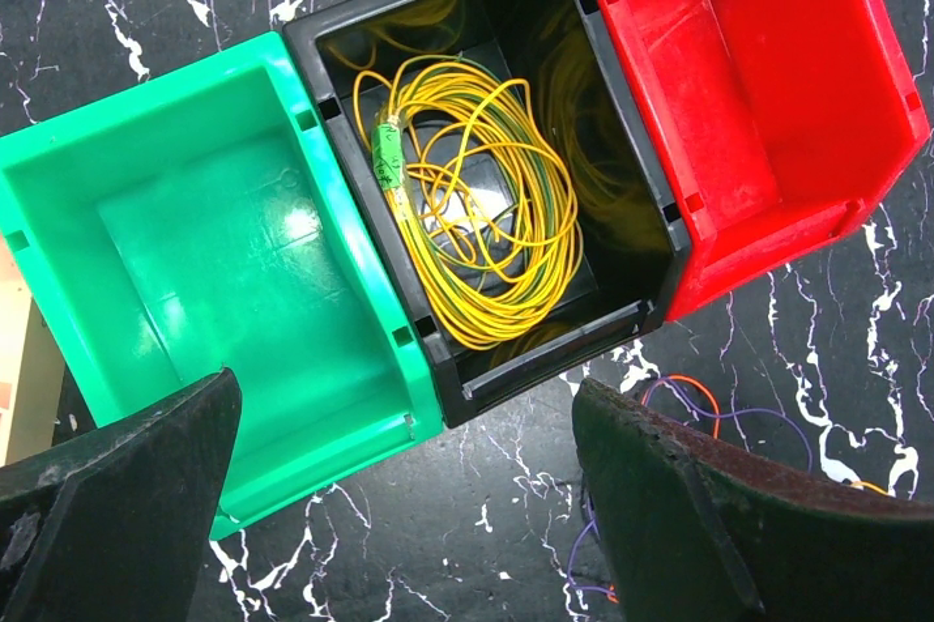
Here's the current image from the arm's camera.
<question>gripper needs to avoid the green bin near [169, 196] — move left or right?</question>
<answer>right</answer>
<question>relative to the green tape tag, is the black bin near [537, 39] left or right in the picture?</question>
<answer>right</answer>
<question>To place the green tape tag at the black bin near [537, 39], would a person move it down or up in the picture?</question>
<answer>up</answer>
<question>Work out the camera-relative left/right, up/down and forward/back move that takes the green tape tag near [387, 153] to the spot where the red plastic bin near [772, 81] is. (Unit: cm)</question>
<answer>19.5 centimetres right, then 5.2 centimetres up, then 4.7 centimetres forward</answer>
